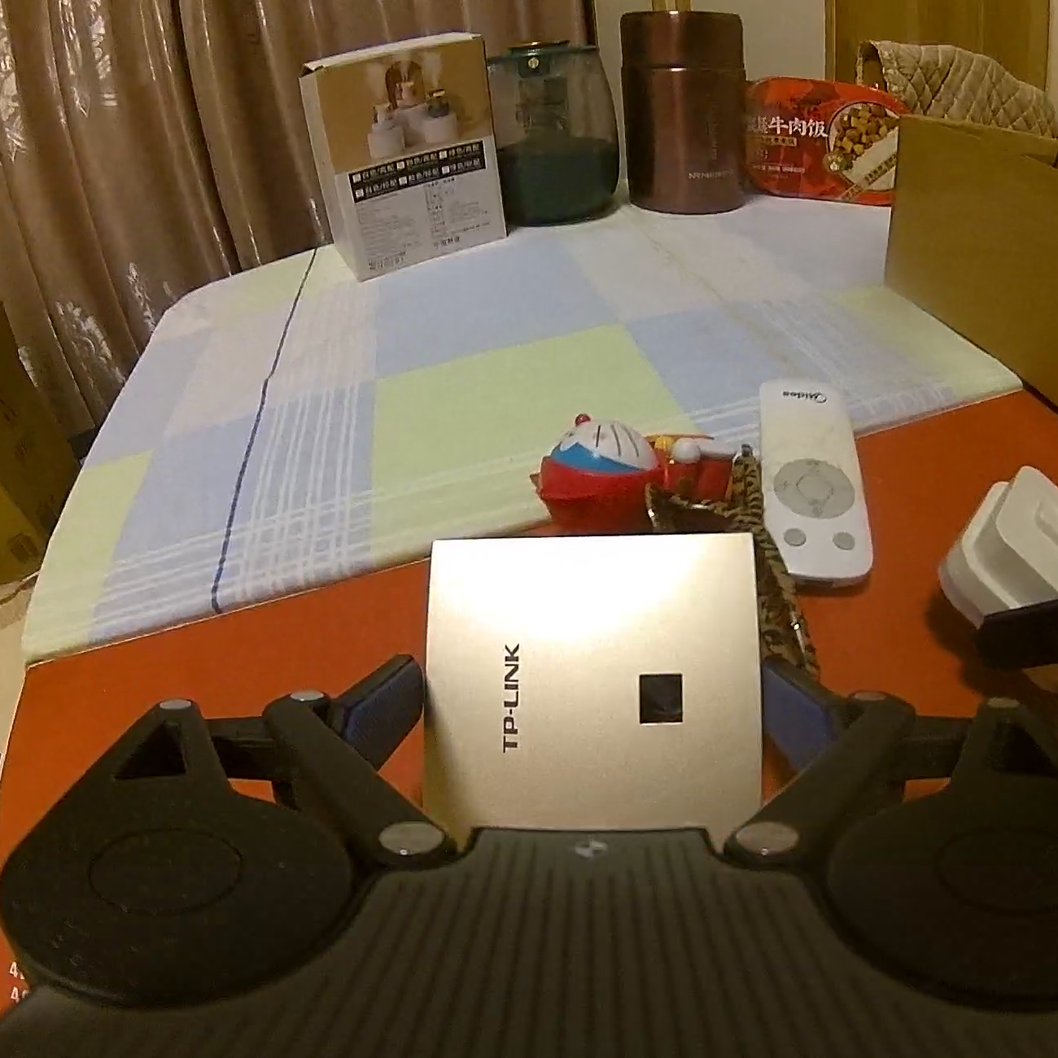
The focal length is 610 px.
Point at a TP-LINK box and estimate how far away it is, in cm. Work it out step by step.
Pixel: (591, 684)
Endpoints: (427, 688), (760, 688)
Size in pixels = 760 − 427 = 333 px
Actual size ≈ 7.9 cm
Distance = focal length × actual size ÷ size in pixels = 610 × 7.9 ÷ 333 = 14.5 cm
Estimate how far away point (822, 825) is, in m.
0.062
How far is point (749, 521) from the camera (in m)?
0.200
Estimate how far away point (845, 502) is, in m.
0.212
